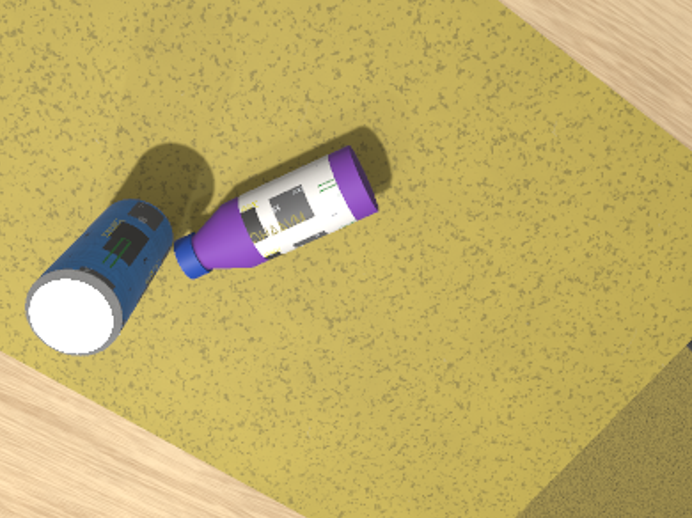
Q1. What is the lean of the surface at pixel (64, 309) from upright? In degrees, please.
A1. ~90°

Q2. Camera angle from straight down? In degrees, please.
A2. ~22°

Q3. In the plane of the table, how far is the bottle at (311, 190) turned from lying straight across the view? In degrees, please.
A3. ~25°

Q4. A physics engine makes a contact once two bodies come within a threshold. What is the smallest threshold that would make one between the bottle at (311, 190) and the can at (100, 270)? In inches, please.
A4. ~0.2 in

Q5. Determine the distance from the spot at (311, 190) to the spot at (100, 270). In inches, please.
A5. ~5.4 in

